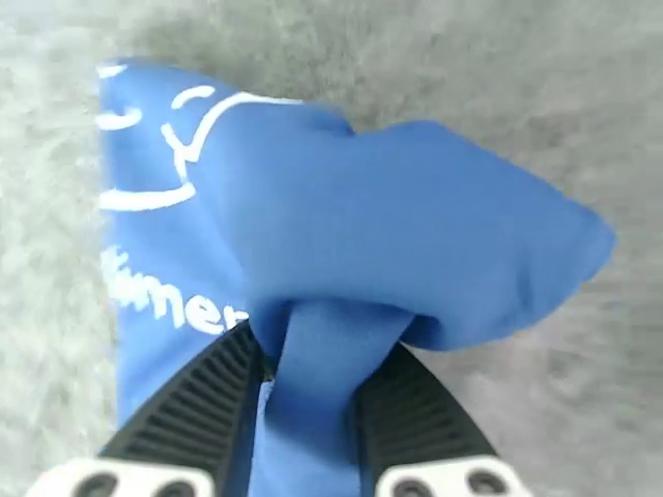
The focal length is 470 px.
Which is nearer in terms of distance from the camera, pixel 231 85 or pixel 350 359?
pixel 350 359

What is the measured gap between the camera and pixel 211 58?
15.6 centimetres

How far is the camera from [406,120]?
0.518 feet

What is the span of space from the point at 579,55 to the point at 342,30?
0.075m

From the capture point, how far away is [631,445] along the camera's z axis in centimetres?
19.0

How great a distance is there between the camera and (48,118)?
16.6cm

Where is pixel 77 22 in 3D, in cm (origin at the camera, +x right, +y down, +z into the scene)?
(-8.8, -7.5, 15.5)

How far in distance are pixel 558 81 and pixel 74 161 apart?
16.9 centimetres

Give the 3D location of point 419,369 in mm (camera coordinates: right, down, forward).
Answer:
(18, 28, 109)

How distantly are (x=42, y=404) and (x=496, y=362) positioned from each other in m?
0.194

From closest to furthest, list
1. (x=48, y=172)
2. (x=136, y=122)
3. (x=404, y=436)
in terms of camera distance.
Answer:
1. (x=404, y=436)
2. (x=136, y=122)
3. (x=48, y=172)

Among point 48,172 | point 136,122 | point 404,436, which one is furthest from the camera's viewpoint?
point 48,172

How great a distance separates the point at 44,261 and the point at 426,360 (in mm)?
155

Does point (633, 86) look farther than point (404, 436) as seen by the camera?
Yes

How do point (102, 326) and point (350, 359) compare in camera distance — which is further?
point (102, 326)

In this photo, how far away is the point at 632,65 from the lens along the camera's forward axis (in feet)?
0.484

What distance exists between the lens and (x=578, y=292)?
0.172 m

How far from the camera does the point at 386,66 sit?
153 millimetres

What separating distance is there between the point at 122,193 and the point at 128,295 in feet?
0.116

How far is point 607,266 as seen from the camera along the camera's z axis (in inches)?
6.64

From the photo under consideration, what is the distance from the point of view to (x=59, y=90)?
163 mm

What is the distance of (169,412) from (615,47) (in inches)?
6.38

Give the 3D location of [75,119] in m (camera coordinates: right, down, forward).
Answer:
(-0.094, -0.046, 0.166)
